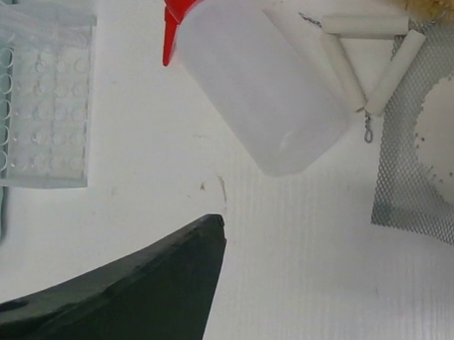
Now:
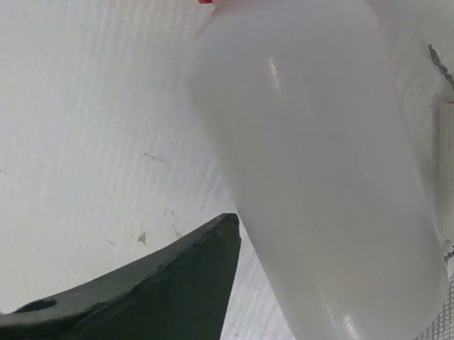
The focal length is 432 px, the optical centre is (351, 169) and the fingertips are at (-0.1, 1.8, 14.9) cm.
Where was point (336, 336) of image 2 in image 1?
[277, 152]
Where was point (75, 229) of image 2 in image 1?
[171, 194]
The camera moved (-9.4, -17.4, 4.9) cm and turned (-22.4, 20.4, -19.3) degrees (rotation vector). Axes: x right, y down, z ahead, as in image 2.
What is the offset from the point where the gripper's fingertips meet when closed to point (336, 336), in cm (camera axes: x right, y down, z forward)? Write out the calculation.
Same point in image 1: (277, 152)
Lens distortion: small
Corrected for the turn = (277, 152) rotated by (22.4, -20.4, 19.3) degrees = (128, -107)
Shift in y = -107 - 336 = -443 px
Pixels from centre = -107 - 169 = -276 px
Depth = (focal length * move down - pixels from centre * move ahead) / shift = (432 * (-17.4) - (-276) * 4.9) / (-443) = (-7516.8 - (-1352.4)) / (-443) = -6164.4 / (-443) = 13.9 cm
Right of the camera = (x - centre x) * depth / focal length = (336 - 351) * 13.9 / 432 = -0.5 cm
Down from the camera = (y - centre y) * depth / focal length = (336 - 169) * 13.9 / 432 = 5.4 cm
Offset = (right, down, depth) - fingertips = (-0.5, 5.4, 13.9) - (-0.1, 1.8, 14.9) = (-0.4, 3.6, -1.0) cm
Is that point where the fingertips would close? maybe
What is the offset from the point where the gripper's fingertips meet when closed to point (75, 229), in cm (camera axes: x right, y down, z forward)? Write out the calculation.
Same point in image 1: (171, 194)
Lens distortion: small
Corrected for the turn = (171, 194) rotated by (22.4, -20.4, 19.3) degrees = (-46, -118)
Shift in y = -118 - 229 = -347 px
Pixels from centre = -118 - 169 = -287 px
Depth = (focal length * move down - pixels from centre * move ahead) / shift = (432 * (-17.4) - (-287) * 4.9) / (-347) = (-7516.8 - (-1406.3)) / (-347) = -6110.5 / (-347) = 17.6 cm
Right of the camera: about -11.4 cm
Down from the camera: about 2.5 cm
Offset = (right, down, depth) - fingertips = (-11.4, 2.5, 17.6) - (-0.1, 1.8, 14.9) = (-11.3, 0.7, 2.7) cm
Is that point where the fingertips would close? no
